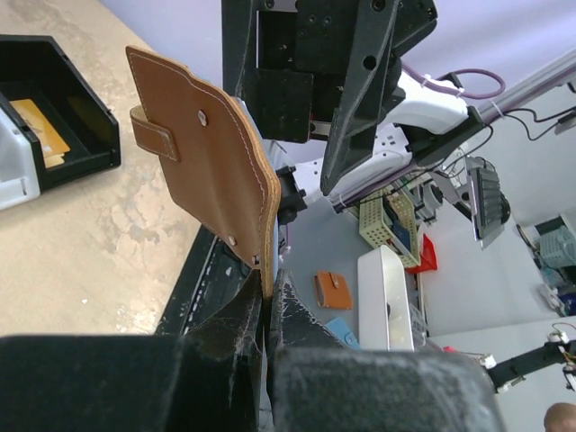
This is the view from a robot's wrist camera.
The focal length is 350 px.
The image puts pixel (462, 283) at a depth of 289 centimeters.
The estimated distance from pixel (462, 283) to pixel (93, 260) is 300 centimeters.
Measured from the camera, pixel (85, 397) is 3 centimeters away.
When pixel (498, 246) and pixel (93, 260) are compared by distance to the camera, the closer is pixel (93, 260).
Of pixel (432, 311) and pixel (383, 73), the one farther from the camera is pixel (432, 311).
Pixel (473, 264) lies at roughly 292 centimeters from the camera.
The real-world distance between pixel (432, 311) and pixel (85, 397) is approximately 325 centimeters.
